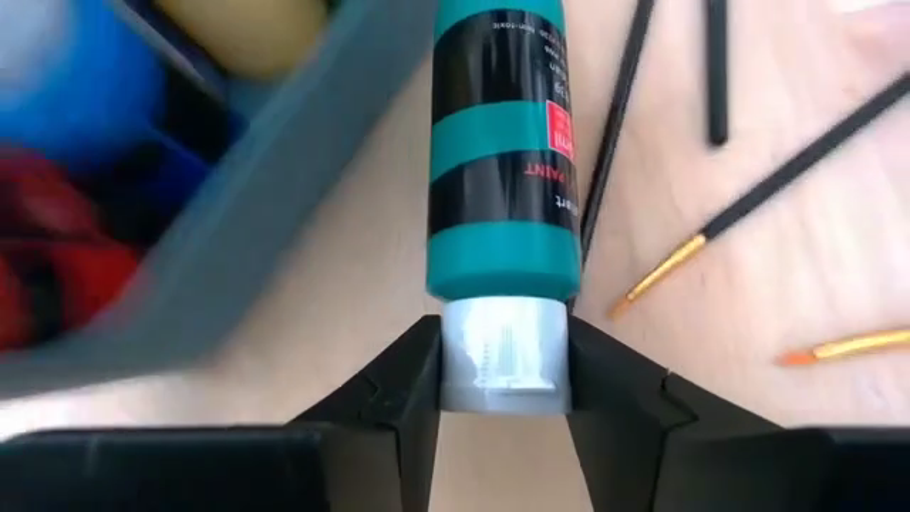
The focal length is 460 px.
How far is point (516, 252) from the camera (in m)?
0.084
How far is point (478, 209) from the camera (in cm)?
8.7
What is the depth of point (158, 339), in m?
0.112
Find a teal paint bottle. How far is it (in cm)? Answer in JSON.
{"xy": [506, 142], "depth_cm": 9.0}
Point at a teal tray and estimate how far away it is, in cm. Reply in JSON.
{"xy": [270, 185], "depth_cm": 11.8}
